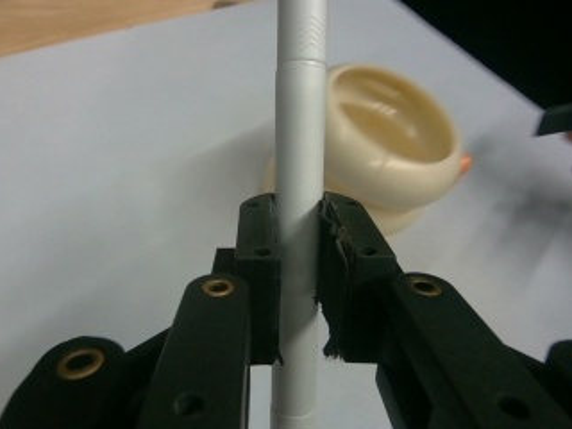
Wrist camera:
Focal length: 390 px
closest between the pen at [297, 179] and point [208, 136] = pen at [297, 179]
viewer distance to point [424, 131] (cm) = 25.3
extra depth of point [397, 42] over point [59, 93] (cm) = 23.3
